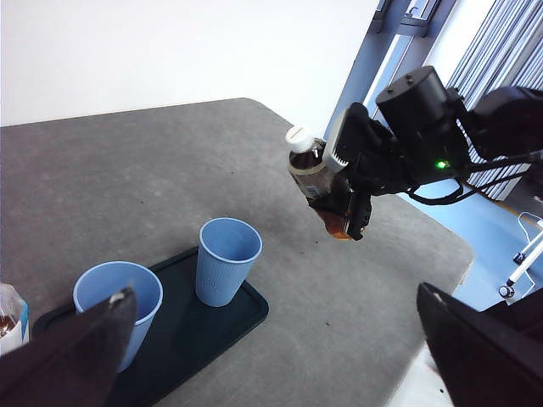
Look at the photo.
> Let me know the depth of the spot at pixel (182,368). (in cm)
47.0 cm
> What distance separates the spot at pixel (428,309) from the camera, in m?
0.112 m
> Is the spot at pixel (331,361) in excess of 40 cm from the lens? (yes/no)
yes
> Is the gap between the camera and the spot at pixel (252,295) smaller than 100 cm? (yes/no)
yes
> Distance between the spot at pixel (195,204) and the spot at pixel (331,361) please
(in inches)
14.4 in
